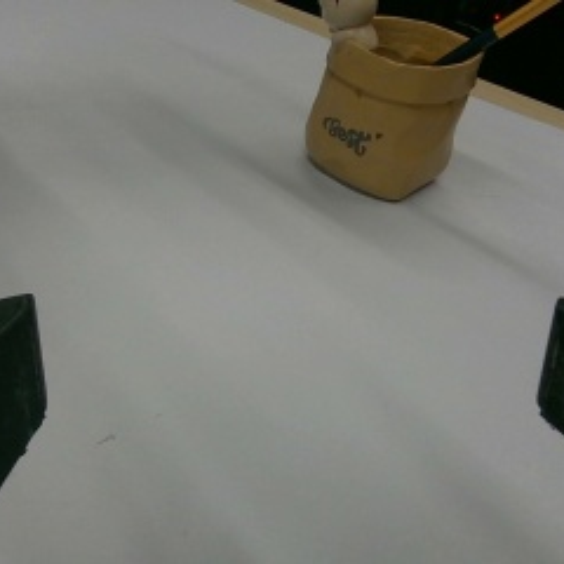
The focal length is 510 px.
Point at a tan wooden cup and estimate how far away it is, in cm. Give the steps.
Location: (391, 99)
Edges: (322, 84), (454, 126)
Size in the image = sqrt((454 - 322)**2 + (126 - 84)**2) = 139 px
Physical size ~ 7.4 cm
Distance from the camera = focal length * physical size / size in the image = 510 * 7.4 / 139 = 27.2 cm
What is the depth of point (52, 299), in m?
0.220
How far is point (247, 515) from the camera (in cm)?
15.6
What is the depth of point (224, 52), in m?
0.457
